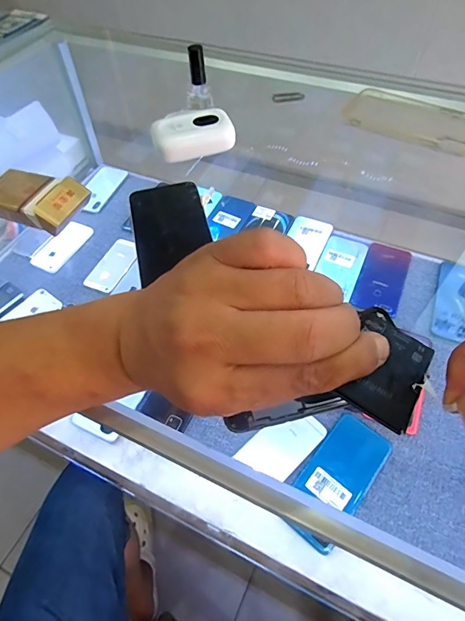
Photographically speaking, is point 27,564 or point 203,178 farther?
point 203,178

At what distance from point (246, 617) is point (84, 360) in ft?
3.234

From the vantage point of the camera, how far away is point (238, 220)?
75.7cm

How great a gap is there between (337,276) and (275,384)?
0.534m

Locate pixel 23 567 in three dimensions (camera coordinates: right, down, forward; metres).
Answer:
(-0.290, 0.357, 0.539)

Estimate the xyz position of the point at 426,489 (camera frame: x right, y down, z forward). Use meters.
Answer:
(0.240, 0.221, 0.480)

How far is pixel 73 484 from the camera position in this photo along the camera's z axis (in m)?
0.600

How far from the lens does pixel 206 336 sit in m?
0.165

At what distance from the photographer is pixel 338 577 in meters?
0.437

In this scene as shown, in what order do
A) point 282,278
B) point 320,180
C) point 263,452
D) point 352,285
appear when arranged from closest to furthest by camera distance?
point 282,278 < point 263,452 < point 352,285 < point 320,180

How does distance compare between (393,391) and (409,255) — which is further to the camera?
(409,255)

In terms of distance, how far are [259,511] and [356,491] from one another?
122 mm

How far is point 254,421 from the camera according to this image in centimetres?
25.9

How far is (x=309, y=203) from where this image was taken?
778 millimetres

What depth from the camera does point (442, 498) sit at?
18.61 inches

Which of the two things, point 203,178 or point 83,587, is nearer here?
point 83,587

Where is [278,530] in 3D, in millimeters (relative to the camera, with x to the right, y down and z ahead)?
(55, 263, 465)

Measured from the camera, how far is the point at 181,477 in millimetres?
503

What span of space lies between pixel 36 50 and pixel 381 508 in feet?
2.918

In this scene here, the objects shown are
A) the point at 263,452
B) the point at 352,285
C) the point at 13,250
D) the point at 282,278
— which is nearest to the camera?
the point at 282,278

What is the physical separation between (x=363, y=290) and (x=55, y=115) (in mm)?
689

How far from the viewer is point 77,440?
1.738 ft

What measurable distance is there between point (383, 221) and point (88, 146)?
2.129ft
